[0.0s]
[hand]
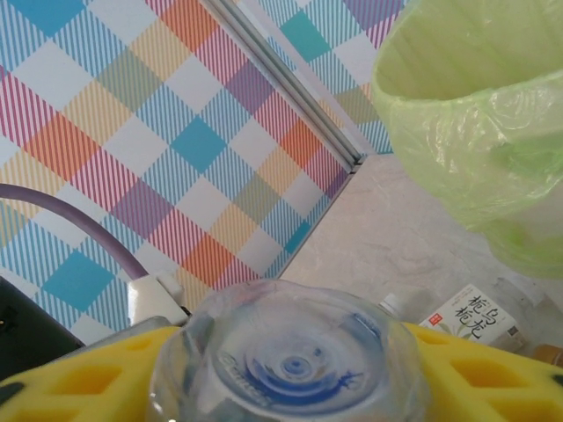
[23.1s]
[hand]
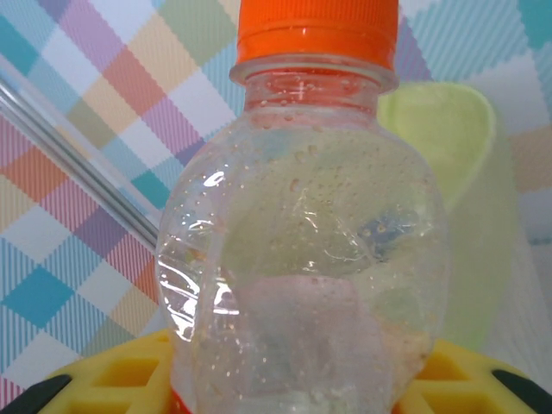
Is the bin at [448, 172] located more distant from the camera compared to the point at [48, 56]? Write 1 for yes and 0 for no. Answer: 0
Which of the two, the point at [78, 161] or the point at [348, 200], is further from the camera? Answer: the point at [78, 161]
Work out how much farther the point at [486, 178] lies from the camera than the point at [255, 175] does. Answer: 11.5 cm
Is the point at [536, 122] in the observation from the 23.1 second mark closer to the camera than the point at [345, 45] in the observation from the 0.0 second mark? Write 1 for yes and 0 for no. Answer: 1
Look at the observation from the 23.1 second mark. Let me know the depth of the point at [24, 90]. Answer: 65.7 cm
